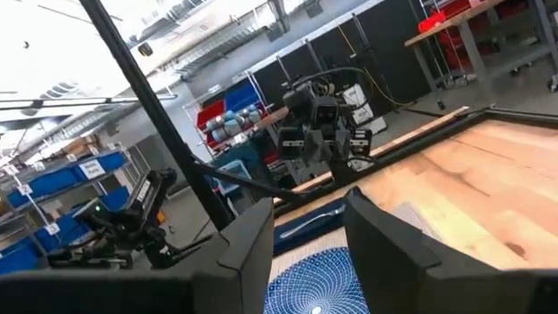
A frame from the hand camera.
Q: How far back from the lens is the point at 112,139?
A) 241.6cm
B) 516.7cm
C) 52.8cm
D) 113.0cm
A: B)
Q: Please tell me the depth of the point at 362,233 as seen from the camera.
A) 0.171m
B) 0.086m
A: B)
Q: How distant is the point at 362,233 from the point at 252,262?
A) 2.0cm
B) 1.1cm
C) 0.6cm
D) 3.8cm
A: D)
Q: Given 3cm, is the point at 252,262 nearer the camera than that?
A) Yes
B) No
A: B)
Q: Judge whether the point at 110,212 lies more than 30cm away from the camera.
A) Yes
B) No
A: A)
